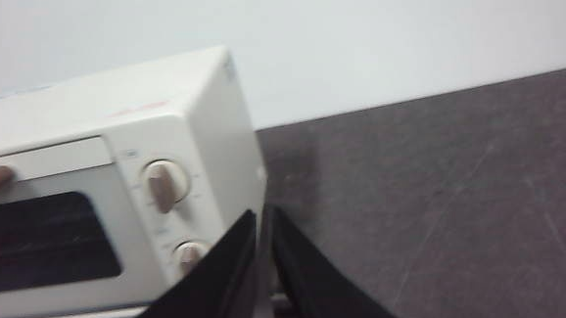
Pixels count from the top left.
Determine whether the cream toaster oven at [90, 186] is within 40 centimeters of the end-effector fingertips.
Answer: Yes
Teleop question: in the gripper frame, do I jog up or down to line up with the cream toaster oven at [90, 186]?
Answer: Down
